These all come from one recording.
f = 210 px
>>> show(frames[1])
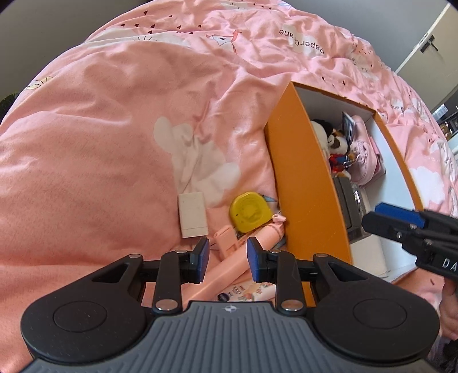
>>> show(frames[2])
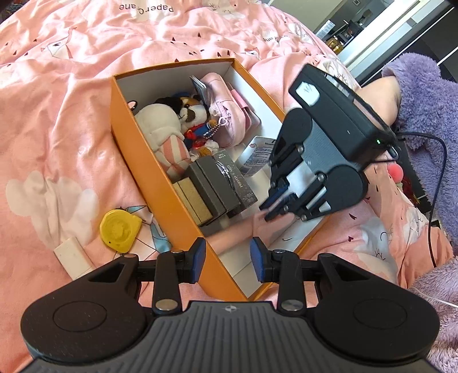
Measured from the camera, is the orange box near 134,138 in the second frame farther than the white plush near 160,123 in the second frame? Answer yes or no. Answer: no
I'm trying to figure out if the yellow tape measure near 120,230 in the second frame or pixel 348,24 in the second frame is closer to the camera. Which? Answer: yellow tape measure near 120,230 in the second frame
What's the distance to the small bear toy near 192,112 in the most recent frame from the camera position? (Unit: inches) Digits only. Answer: 11.1
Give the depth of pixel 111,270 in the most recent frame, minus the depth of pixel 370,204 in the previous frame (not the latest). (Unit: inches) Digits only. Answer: -11.4
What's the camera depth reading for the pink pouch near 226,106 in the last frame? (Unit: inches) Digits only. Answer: 11.3
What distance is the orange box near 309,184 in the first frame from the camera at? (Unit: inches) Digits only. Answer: 9.5
